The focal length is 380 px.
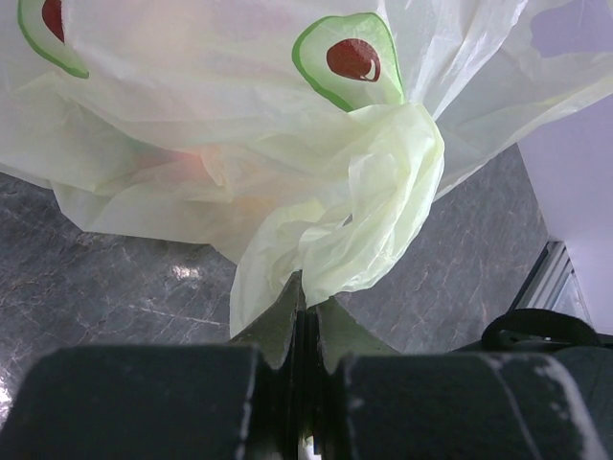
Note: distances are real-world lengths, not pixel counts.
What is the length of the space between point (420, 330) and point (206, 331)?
0.291 meters

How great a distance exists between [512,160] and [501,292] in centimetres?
24.1

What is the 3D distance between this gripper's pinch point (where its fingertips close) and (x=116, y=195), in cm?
19.9

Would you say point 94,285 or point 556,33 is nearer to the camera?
point 94,285

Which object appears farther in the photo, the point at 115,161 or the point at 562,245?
the point at 562,245

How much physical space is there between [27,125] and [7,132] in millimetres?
13

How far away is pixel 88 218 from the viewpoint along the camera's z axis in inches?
10.71

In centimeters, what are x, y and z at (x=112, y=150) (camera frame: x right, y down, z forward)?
(-14.6, -5.9, 27.2)

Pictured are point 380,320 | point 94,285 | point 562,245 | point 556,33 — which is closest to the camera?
point 94,285

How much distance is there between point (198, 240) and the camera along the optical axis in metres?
0.316

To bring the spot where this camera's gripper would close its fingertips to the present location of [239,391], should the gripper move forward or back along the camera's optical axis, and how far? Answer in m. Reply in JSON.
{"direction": "back", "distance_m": 0.114}

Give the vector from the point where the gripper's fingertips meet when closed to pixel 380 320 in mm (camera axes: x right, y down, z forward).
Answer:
(83, 87, 297)

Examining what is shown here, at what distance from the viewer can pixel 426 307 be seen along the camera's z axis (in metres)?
0.499

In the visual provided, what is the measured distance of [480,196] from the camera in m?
0.597

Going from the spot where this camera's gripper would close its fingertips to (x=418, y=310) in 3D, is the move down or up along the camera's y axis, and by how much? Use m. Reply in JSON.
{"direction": "down", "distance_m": 0.085}

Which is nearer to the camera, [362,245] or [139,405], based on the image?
[139,405]

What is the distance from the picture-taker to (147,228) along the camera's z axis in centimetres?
29.3

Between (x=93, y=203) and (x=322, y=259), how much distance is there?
22.8 cm

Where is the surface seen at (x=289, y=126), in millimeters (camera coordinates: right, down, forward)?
(-10, -49, 175)

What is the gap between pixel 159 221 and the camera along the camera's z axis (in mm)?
295

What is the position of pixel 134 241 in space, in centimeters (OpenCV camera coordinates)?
(-13.8, 0.8, 29.1)

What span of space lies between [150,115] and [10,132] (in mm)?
111

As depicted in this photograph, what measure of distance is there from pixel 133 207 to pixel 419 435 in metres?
0.293

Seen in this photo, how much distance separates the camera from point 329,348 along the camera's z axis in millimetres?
77

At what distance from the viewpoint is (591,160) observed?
0.656 m

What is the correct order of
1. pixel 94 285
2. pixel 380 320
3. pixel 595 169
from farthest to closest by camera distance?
pixel 595 169, pixel 380 320, pixel 94 285

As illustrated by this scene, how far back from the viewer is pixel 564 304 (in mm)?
762
